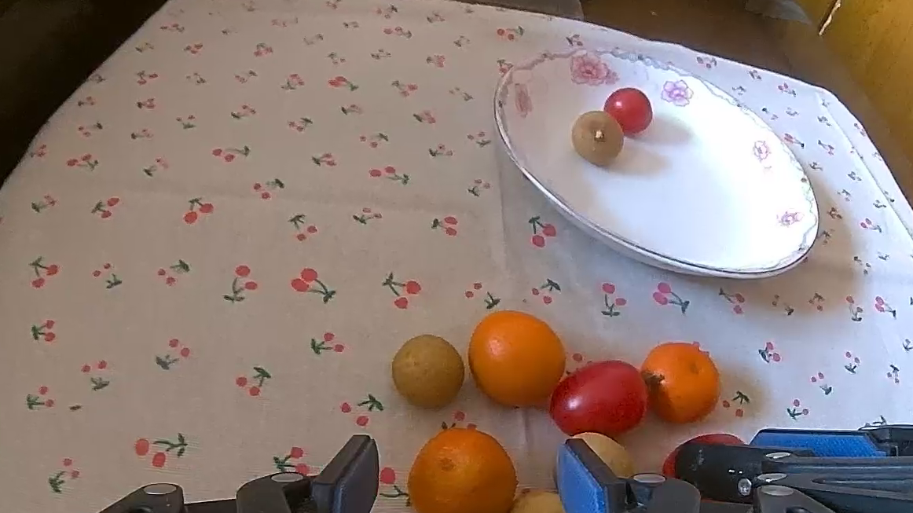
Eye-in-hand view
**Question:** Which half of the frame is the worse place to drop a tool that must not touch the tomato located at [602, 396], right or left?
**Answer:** right

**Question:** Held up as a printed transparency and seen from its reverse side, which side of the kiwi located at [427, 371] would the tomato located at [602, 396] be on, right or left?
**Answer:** left

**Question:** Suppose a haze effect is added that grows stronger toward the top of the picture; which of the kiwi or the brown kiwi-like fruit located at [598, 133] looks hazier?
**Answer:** the brown kiwi-like fruit

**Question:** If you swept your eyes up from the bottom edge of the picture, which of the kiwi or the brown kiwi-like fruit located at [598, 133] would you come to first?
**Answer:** the kiwi

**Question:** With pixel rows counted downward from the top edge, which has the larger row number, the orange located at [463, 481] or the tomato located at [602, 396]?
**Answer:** the orange

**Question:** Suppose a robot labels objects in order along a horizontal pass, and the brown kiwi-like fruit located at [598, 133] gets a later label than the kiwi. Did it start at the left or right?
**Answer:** left

